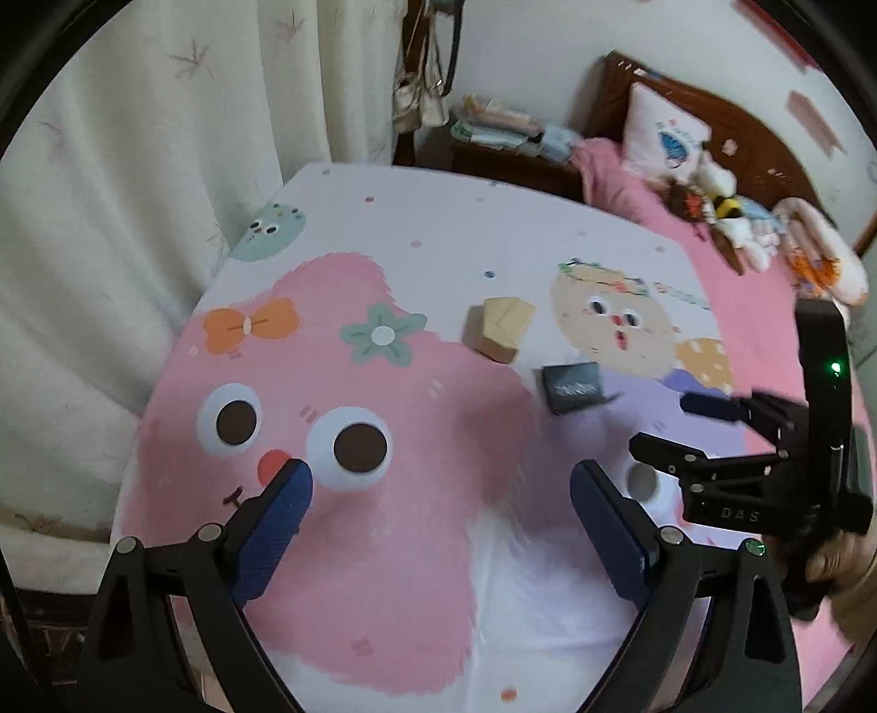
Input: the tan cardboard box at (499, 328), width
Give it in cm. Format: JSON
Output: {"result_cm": 3.7}
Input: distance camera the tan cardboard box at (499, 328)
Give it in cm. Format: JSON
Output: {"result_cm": 28.3}
